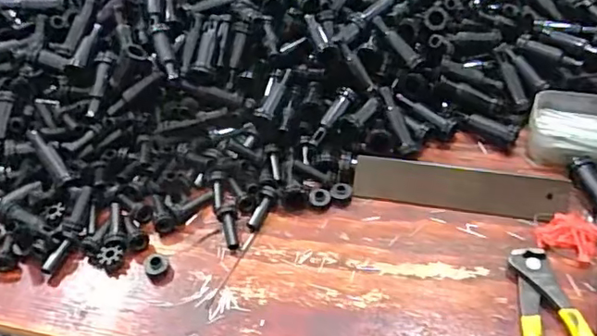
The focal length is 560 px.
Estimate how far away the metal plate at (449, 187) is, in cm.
47.5
